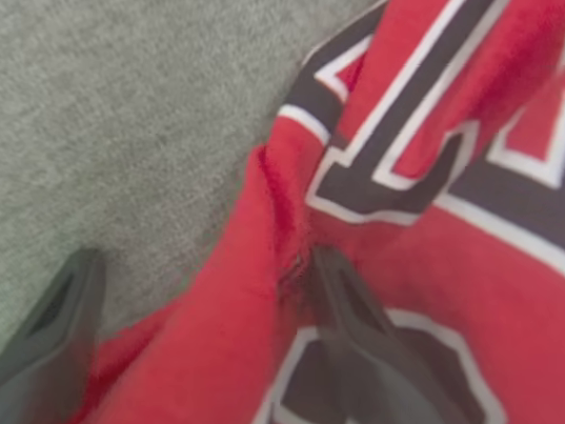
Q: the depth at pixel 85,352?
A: 8.0 cm, roughly.
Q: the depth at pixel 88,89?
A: 9.2 cm, roughly.
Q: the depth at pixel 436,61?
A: 10.2 cm, roughly.
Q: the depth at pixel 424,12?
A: 10.2 cm, roughly.
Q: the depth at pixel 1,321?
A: 8.7 cm, roughly.
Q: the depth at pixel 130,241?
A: 9.3 cm, roughly.
